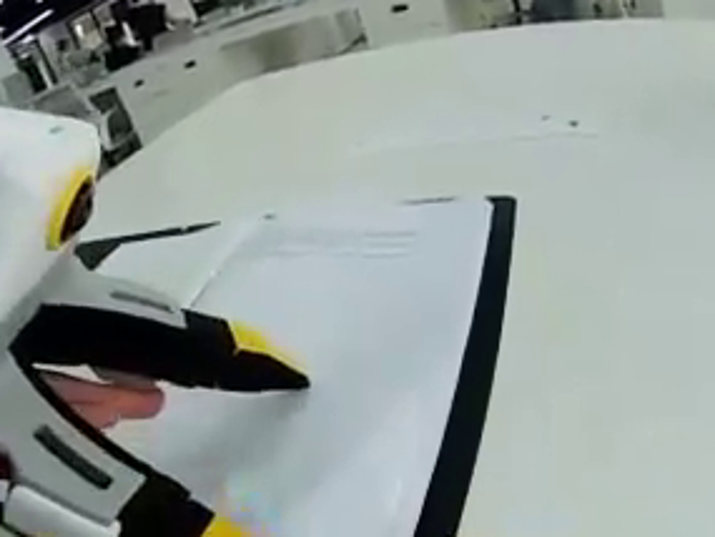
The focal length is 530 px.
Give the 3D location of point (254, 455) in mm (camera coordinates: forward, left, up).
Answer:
(219, 43, -82)

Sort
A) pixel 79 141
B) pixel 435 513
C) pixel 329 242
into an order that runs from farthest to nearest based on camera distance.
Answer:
pixel 329 242 > pixel 435 513 > pixel 79 141

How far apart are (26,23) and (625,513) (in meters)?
6.114

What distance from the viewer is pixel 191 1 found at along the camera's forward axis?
5.084 meters

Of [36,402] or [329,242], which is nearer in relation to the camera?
[36,402]

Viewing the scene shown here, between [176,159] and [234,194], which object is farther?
[176,159]

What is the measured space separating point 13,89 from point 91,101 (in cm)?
79.7

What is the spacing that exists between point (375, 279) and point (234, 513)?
0.165 meters

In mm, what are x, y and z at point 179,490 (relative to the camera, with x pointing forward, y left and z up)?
(137, 50, -64)

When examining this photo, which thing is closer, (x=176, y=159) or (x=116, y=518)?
(x=116, y=518)

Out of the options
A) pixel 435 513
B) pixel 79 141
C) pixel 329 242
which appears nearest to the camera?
pixel 79 141

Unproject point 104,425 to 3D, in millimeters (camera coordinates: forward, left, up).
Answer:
(196, 104, -65)

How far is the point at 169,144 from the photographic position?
33.08 inches

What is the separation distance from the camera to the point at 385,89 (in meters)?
0.733

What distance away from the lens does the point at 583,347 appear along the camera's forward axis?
24.1 cm

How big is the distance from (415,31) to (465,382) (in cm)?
224.4

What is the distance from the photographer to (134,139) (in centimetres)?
310.5

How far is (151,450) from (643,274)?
281 mm

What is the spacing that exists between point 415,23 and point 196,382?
227.8cm

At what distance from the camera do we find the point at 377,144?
541 mm

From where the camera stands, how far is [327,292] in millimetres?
317

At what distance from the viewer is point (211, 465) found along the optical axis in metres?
0.219

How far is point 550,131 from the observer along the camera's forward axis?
0.463 metres
